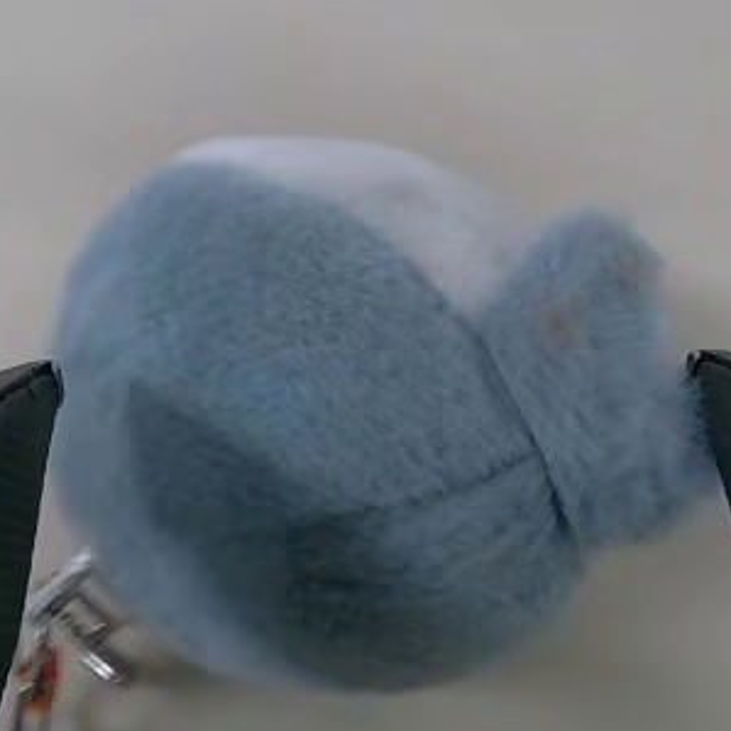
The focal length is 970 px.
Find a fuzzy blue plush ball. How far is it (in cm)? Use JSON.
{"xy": [336, 431], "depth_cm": 10.0}
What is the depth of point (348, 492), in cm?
9.8
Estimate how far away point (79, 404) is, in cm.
11.1
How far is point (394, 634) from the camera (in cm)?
10.5
